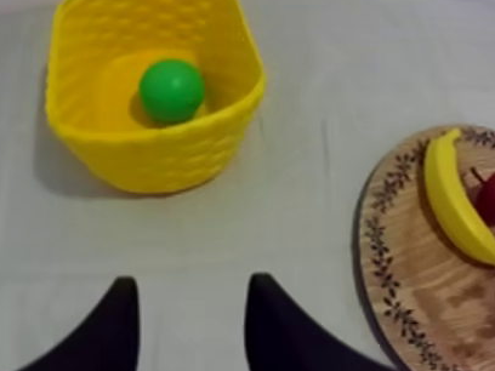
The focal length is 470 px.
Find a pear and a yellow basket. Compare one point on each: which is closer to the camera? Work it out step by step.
Pear: at (171, 89), depth ≈ 45.9 cm
Yellow basket: at (143, 164), depth ≈ 41.0 cm
Depths: 41.0 < 45.9
Closer: yellow basket
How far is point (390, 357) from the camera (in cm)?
37.5
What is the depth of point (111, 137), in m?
0.371
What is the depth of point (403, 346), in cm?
36.9
